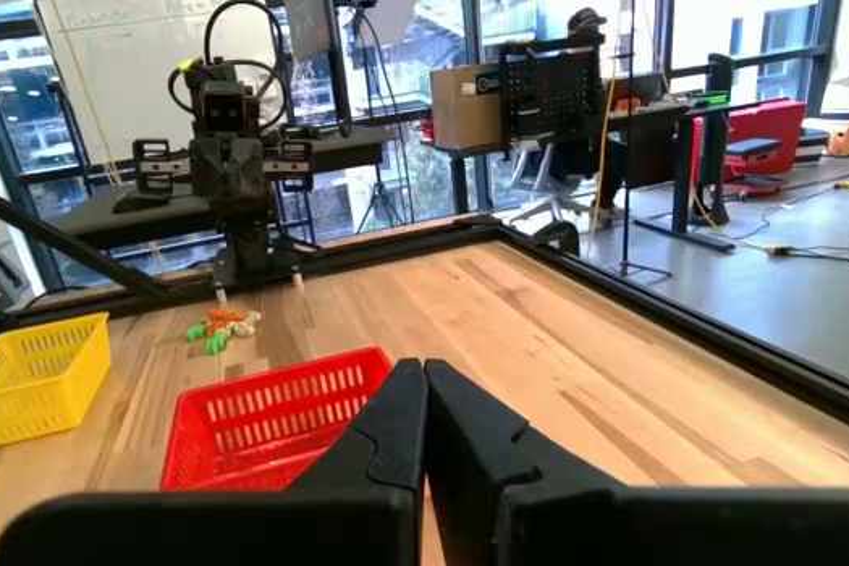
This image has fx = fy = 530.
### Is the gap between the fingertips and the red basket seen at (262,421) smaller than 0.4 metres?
yes

